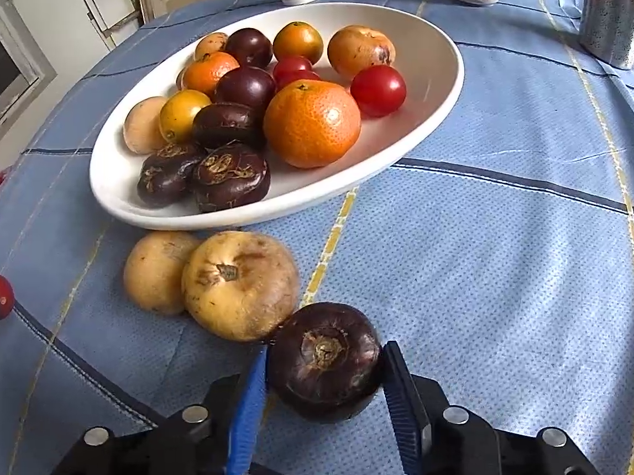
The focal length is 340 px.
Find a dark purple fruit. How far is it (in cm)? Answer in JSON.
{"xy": [323, 353], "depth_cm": 11.2}
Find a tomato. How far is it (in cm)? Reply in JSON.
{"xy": [378, 89], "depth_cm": 16.4}
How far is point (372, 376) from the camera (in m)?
0.109
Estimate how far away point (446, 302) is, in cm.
13.4
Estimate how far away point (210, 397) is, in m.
0.088
